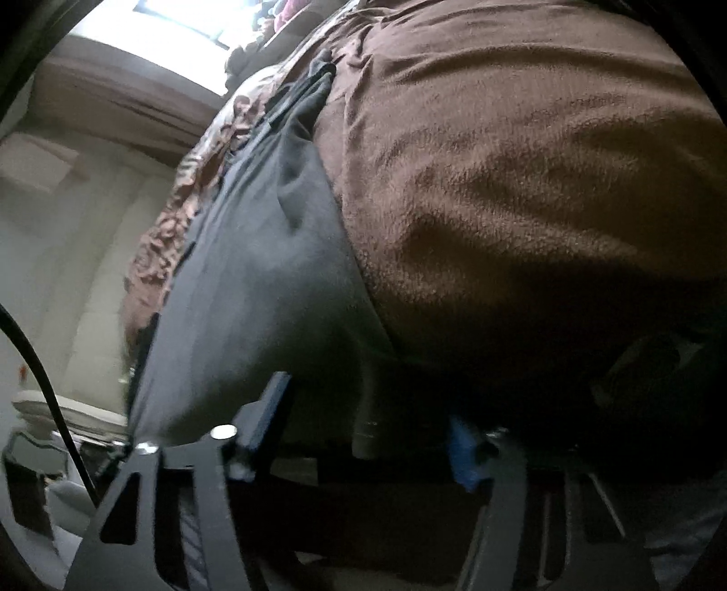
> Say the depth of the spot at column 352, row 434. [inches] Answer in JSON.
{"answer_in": 4.0}
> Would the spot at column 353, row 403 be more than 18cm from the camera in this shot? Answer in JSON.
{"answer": false}
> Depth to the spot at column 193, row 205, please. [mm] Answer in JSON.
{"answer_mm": 912}
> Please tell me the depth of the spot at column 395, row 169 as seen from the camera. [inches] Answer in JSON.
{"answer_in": 4.0}
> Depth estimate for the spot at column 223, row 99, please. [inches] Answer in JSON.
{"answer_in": 52.3}
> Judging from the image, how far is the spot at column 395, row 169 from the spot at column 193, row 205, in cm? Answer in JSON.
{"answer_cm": 110.6}
